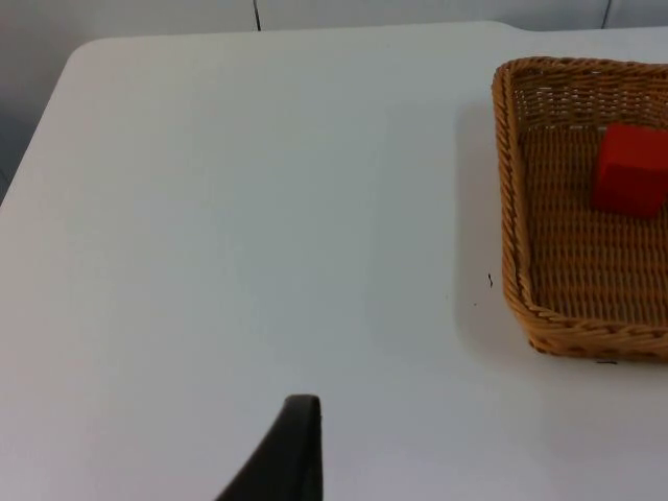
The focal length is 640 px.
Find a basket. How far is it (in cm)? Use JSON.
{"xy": [506, 189], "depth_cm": 46.3}
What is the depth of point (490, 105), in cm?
63.3
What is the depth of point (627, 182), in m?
0.48
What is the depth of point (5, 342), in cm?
47.1
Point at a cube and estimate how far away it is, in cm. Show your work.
Location: (631, 169)
Edges: (626, 215), (636, 125)
Span in the image = √((636 - 626)² + (215 - 125)²) = 91 px
True span ≈ 6.9 cm
Depth = focal length × true span / span in the image = 640 × 6.9 / 91 = 48.5 cm
